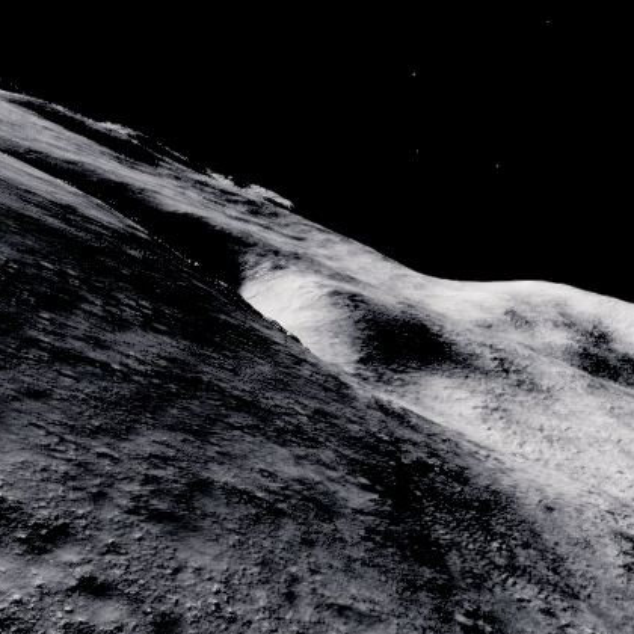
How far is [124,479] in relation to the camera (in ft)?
32.6

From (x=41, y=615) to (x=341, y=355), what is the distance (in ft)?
222

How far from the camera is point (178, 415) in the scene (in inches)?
545

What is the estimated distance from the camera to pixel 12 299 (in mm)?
14006

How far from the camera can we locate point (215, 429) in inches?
571

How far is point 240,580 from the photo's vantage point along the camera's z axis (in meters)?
9.30

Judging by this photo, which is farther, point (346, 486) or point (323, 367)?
point (323, 367)

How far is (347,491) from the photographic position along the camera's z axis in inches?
647

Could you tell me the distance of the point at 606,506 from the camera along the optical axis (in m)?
35.6

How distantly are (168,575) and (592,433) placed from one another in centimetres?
8212

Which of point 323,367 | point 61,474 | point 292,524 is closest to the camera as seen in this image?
point 61,474

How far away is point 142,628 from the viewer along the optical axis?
709 cm

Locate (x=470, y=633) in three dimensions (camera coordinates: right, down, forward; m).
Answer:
(3.94, 8.10, 12.76)

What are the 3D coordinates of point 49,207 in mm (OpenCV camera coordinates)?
(-13541, -5558, 24379)

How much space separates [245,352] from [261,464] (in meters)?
9.33

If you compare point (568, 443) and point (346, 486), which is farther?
point (568, 443)

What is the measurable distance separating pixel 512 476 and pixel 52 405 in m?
29.3

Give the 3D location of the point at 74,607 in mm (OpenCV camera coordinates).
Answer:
(-3263, 3908, 6753)

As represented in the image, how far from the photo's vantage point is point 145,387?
14.1m

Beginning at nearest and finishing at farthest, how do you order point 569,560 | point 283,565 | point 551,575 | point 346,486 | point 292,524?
point 283,565
point 292,524
point 346,486
point 551,575
point 569,560

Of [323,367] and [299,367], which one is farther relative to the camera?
[323,367]

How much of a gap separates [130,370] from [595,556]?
24932 millimetres

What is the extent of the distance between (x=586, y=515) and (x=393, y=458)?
16807mm
